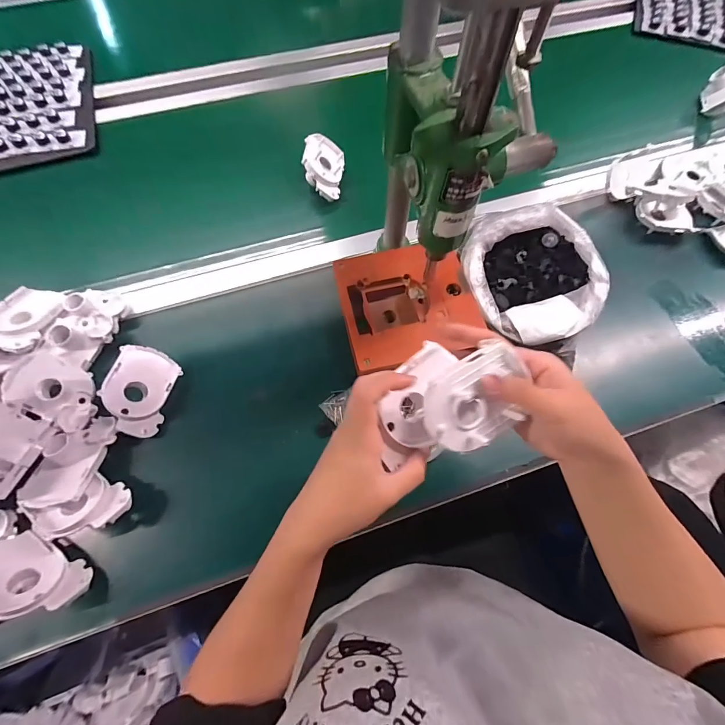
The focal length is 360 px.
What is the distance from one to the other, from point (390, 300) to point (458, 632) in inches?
13.52

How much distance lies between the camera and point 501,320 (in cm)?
40.7

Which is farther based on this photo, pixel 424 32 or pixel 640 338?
pixel 640 338

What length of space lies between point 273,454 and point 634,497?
384 millimetres

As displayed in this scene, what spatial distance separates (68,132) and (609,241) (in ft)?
2.94

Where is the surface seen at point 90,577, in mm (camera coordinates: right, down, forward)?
(-271, 214, 356)

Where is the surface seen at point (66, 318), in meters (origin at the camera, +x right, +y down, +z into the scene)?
(-0.369, -0.055, 0.446)

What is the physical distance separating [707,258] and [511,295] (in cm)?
33.6

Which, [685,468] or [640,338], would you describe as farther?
[685,468]

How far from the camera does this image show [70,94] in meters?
0.64

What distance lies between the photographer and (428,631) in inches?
12.84

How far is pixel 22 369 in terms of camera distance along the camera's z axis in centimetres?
41.0

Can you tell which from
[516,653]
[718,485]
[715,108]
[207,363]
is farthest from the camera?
[715,108]

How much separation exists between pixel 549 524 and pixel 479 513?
0.09 meters

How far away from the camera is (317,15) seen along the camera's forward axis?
1314 mm

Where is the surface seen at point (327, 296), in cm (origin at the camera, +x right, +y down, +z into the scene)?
(-5.0, -9.3, 50.5)

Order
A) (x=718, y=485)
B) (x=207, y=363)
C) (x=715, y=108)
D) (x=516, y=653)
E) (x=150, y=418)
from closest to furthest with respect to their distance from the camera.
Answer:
(x=516, y=653) → (x=150, y=418) → (x=207, y=363) → (x=718, y=485) → (x=715, y=108)

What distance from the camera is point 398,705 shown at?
8.99 inches

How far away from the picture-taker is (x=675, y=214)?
52.9 centimetres

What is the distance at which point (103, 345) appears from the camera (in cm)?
45.4

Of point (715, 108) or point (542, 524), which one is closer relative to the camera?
point (542, 524)

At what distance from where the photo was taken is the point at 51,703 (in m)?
0.47

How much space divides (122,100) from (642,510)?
3.226 feet
